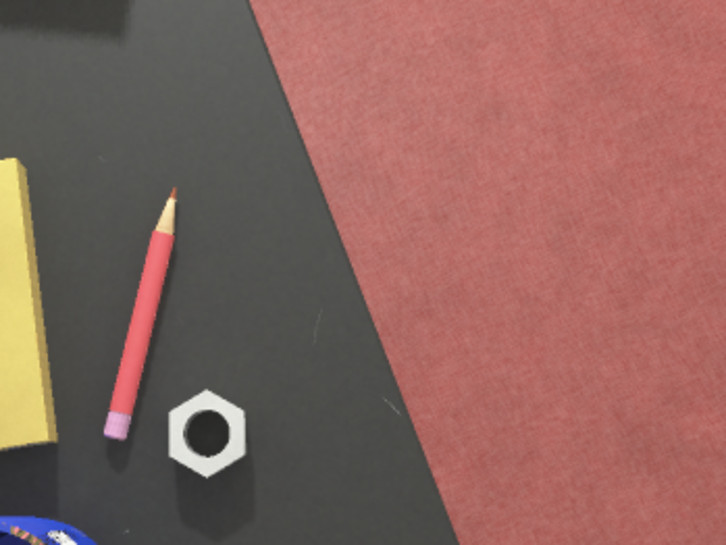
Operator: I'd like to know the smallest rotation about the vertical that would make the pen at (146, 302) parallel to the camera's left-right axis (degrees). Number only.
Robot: 78
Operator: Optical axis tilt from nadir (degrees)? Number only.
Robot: 9
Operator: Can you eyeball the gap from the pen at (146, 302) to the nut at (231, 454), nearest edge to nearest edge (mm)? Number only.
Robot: 18
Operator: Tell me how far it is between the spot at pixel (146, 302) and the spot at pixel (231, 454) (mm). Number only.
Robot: 77
